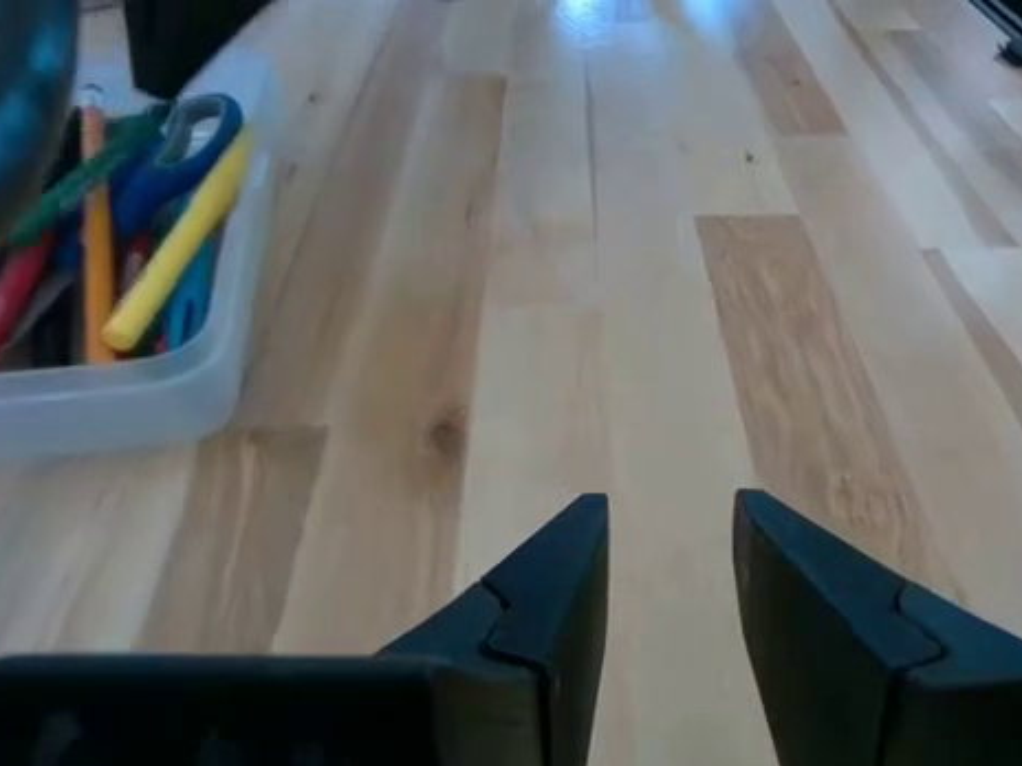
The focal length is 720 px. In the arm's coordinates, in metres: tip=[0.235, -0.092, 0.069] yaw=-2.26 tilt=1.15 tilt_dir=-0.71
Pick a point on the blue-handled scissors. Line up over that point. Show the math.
Blue-handled scissors: pixel (208, 135)
Going straight down, the gripper lands at: (636, 729)
Offset right in the picture ≈ -0.181 m
Offset up in the picture ≈ 0.229 m
Picture right, in the arm's axes = (cos(yaw), sin(yaw)) = (cos(-2.26), sin(-2.26)) = (-0.636, -0.772)
Picture up, in the arm's axes = (-sin(yaw), cos(yaw)) = (0.772, -0.636)
Move = offset right × picture right + offset up × picture up = -0.181 × (-0.636, -0.772) + 0.229 × (0.772, -0.636) = (0.292, -0.006) m
Target = tip + move = (0.235, -0.092) + (0.292, -0.006) = (0.527, -0.098) m
Length of the move = √(0.292² + (-0.006)²) = 0.292 m
Already lined up (within 0.02 m)? 0.292 ≥ 0.02, so no
